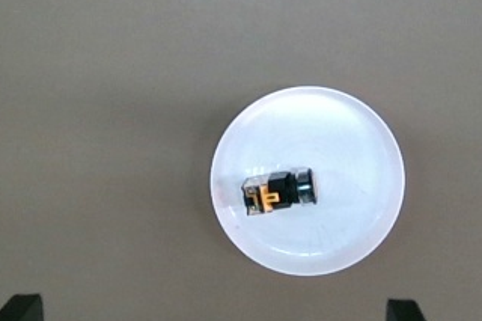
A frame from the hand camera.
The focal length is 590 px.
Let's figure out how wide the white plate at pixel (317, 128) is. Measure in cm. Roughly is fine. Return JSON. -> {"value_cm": 19}
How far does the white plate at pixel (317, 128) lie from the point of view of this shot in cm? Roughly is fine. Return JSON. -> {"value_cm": 57}
